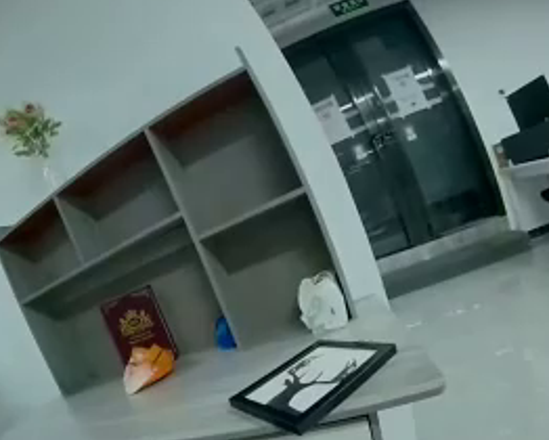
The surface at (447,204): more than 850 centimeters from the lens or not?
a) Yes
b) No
b
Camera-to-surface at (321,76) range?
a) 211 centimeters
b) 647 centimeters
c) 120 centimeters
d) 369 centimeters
d
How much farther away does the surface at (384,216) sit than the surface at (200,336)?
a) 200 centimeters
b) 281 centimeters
b
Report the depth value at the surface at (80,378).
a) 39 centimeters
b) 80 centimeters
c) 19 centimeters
b
